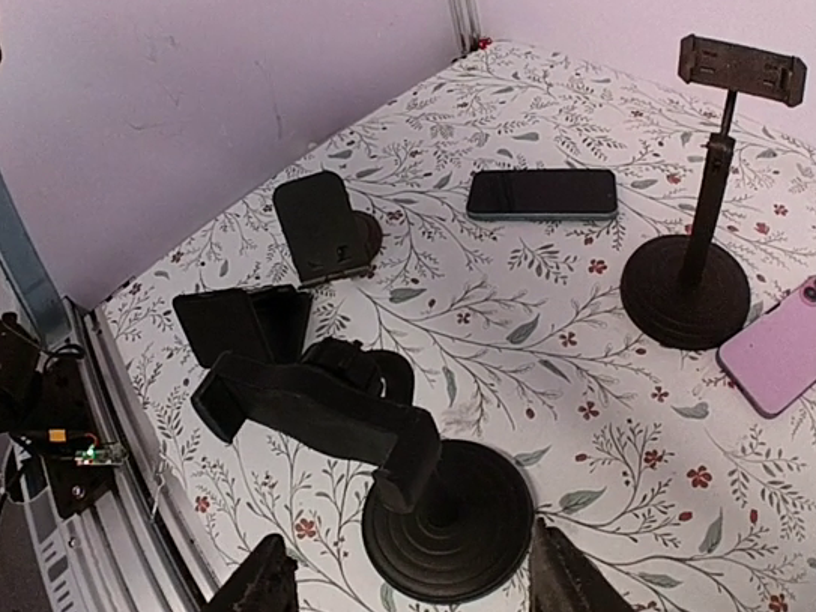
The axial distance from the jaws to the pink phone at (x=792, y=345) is 20 centimetres.
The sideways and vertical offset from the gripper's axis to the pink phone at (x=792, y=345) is 30 centimetres right and 8 centimetres down.
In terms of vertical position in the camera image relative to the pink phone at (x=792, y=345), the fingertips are further down.
